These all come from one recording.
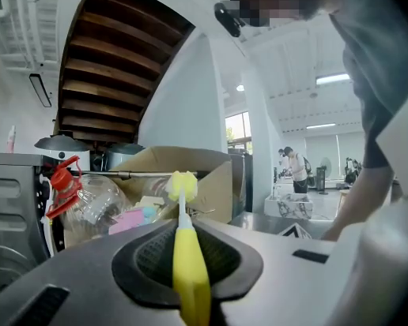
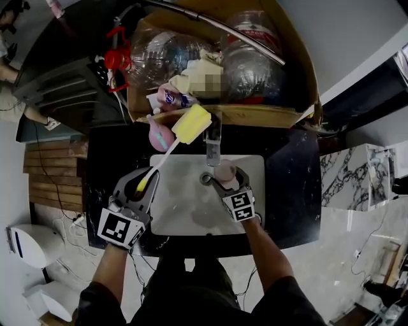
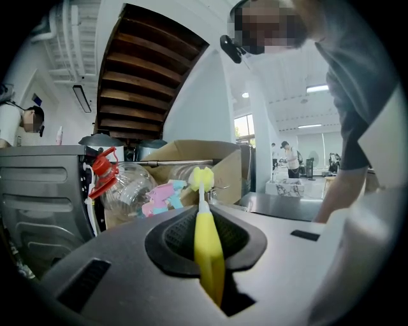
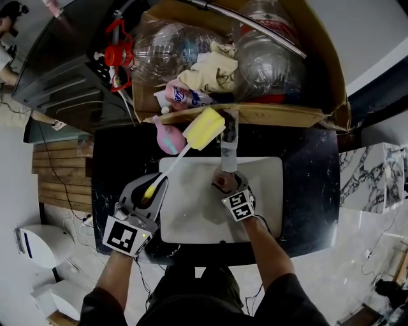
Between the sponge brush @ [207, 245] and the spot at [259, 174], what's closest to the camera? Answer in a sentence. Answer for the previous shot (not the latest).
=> The sponge brush @ [207, 245] is the nearer one.
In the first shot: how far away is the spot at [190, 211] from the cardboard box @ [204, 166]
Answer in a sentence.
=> The distance is about 31.3cm.
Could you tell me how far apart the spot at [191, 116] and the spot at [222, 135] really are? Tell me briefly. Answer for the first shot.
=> Just about 41.7cm.
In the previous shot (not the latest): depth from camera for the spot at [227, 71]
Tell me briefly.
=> 95.7cm from the camera.
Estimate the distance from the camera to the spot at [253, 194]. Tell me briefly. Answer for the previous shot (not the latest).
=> Depth: 60.0cm.
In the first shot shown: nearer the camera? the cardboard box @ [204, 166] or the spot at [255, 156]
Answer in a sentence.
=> The cardboard box @ [204, 166] is nearer.
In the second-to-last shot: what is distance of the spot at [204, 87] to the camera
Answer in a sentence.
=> I'd estimate 113.6cm.
